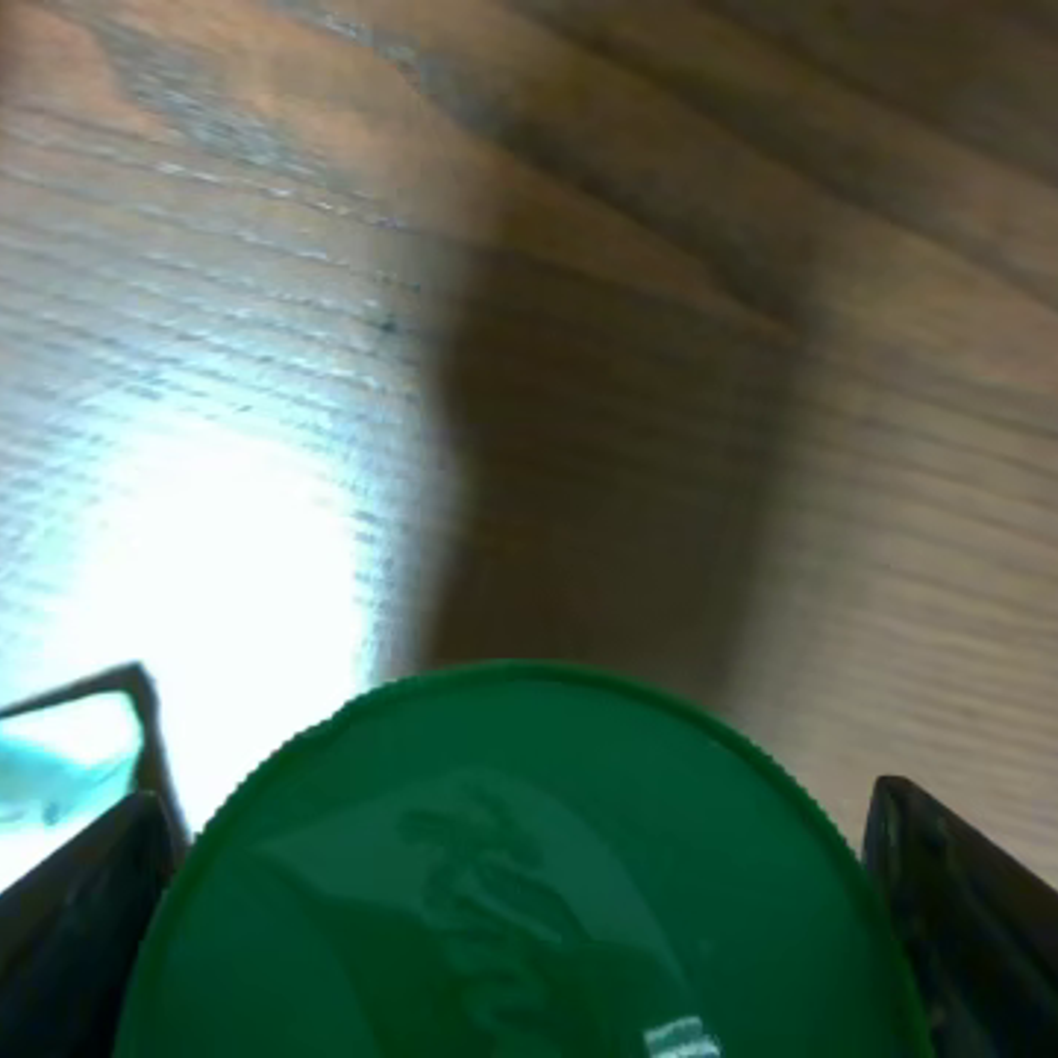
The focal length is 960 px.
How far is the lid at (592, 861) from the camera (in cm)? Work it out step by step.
True size: about 5.6 cm
Endpoints: (189, 861), (853, 861)
Size in the image = 853 - 189 = 664 px
Depth = focal length * true size / size in the image = 960 * 5.6 / 664 = 8.1 cm
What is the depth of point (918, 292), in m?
0.15
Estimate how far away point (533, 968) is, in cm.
7.4
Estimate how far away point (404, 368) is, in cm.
15.1
